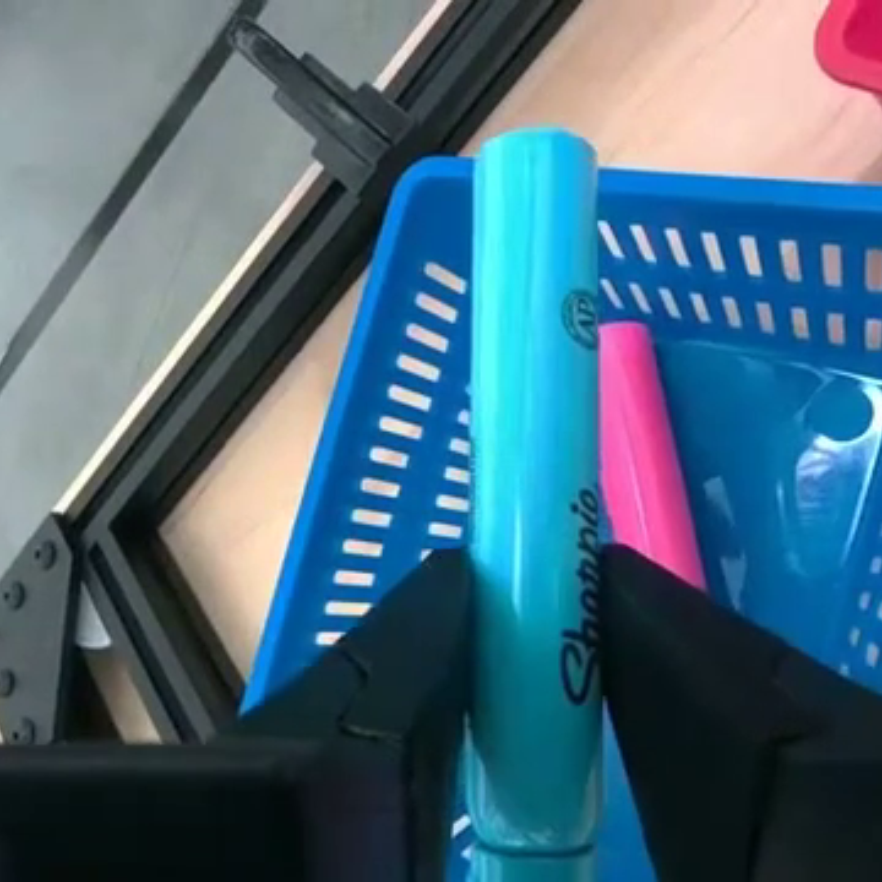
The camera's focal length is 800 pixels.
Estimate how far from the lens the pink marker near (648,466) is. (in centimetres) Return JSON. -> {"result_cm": 16.5}
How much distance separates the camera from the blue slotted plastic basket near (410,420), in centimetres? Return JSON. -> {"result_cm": 18.0}
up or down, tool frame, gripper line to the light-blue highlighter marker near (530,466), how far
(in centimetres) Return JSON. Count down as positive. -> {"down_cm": -2.1}
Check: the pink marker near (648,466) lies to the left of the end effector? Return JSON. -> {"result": false}
